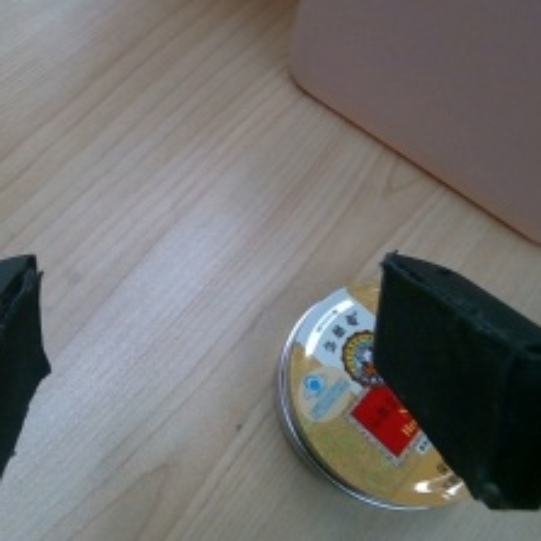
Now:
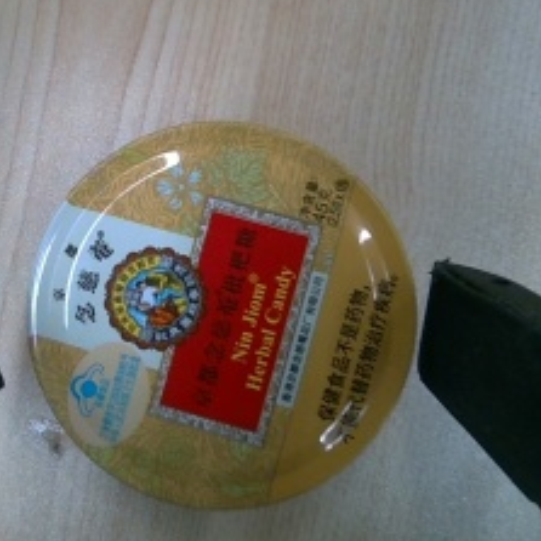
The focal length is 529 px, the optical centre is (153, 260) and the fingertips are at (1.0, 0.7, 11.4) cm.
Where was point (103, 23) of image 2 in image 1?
[368, 222]
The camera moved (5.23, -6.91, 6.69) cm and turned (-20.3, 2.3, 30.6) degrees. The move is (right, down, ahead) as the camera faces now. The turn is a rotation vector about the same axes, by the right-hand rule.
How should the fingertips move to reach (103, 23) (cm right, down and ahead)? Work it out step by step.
Match in image 1: (368, 222)
Lens distortion: small
With the camera's turn undone = (368, 222) rotated by (20.3, -2.3, -30.6) degrees = (263, -86)
Disparity in x = 263 − 103 = 160 px
Pixels from centre = 263 − 153 = 110 px
Depth = (focal length × move right − pixels from centre × move ahead) ÷ disparity = (529 × 5.23 − 110 × 6.69) ÷ 160 = (2766.67 − 735.9) ÷ 160 = 2030.77 ÷ 160 = 12.7 cm
Right of the camera = (x − centre x) × depth ÷ focal length = (103 − 153) × 12.7 ÷ 529 = -1.2 cm
Down from the camera = (y − centre y) × depth ÷ focal length = (23 − 260) × 12.7 ÷ 529 = -5.7 cm
Offset = (right, down, depth) − fingertips = (-1.2, -5.7, 12.7) − (1.0, 0.7, 11.4) = (-2.2, -6.4, 1.3) cm
Is that point where the fingertips would close? no
